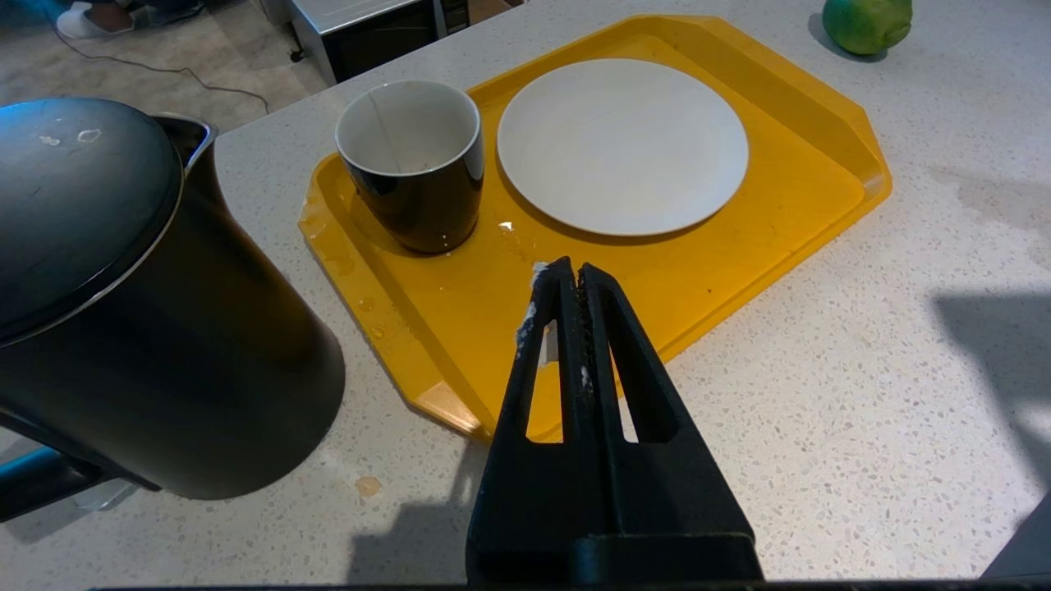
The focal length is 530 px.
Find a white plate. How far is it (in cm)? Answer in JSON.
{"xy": [621, 142], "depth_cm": 45.2}
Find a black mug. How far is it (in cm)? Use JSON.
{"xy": [410, 124], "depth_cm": 37.3}
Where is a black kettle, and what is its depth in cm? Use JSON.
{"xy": [173, 358], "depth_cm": 21.6}
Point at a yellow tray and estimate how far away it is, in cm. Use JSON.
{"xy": [436, 306], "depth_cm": 37.8}
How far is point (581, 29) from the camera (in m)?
0.55
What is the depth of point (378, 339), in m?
0.34
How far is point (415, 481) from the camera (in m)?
0.32
